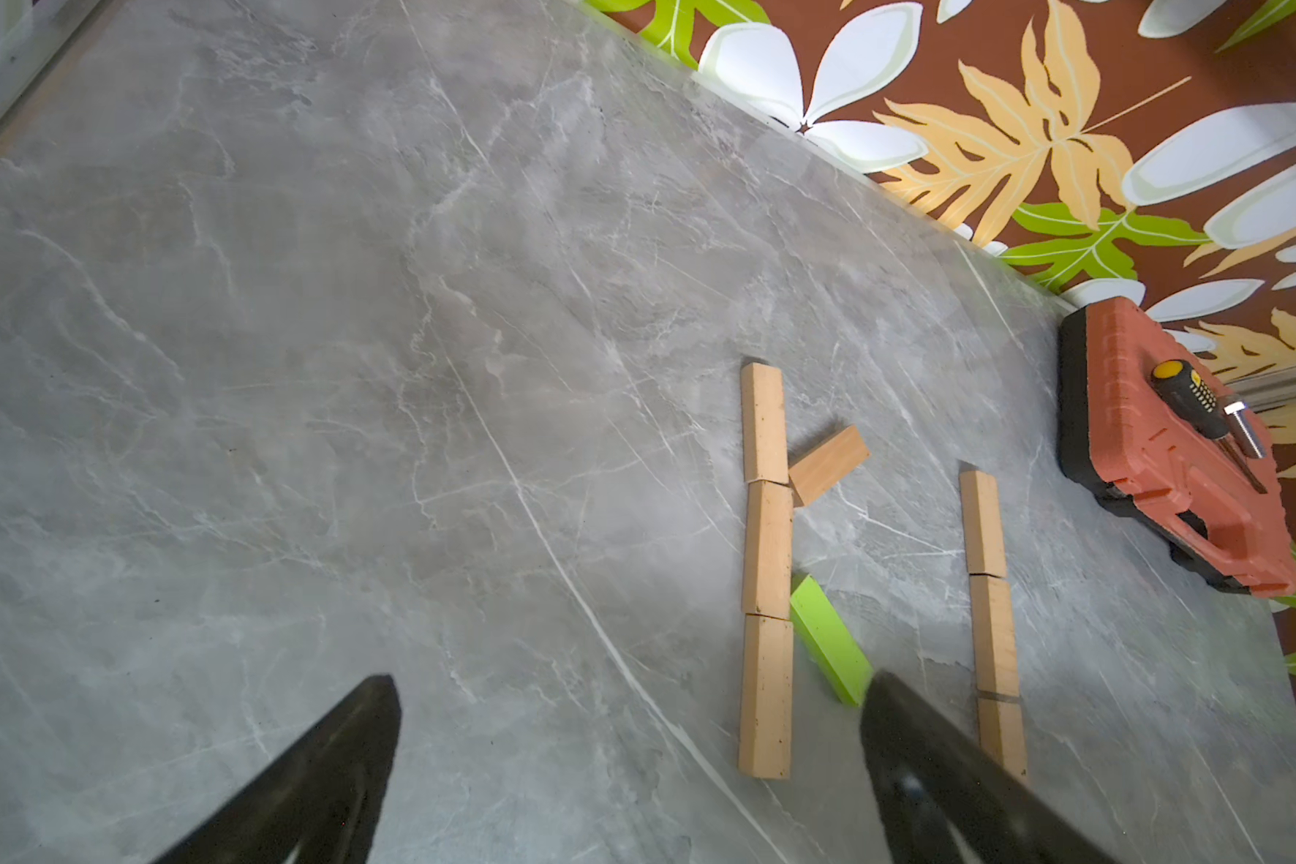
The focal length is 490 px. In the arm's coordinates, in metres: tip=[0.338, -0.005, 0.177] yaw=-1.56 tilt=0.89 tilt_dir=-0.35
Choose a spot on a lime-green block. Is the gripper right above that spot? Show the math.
Lime-green block: at (829, 639)
Going straight down, the gripper lands at: (490, 649)
Gap right in the picture ≈ 0.200 m
Gap up in the picture ≈ 0.002 m
Picture right, in the arm's axes = (cos(yaw), sin(yaw)) = (cos(-1.56), sin(-1.56)) = (0.011, -1.000)
Picture up, in the arm's axes = (-sin(yaw), cos(yaw)) = (1.000, 0.011)
Move = gap right * picture right + gap up * picture up = 0.200 * (0.011, -1.000) + 0.002 * (1.000, 0.011) = (0.004, -0.200) m
Target = tip + move = (0.338, -0.005) + (0.004, -0.200) = (0.342, -0.205) m
Length of the move = sqrt(0.004^2 + (-0.200)^2) = 0.200 m
Lined up (within 0.02 m)? 0.200 >= 0.02, so no
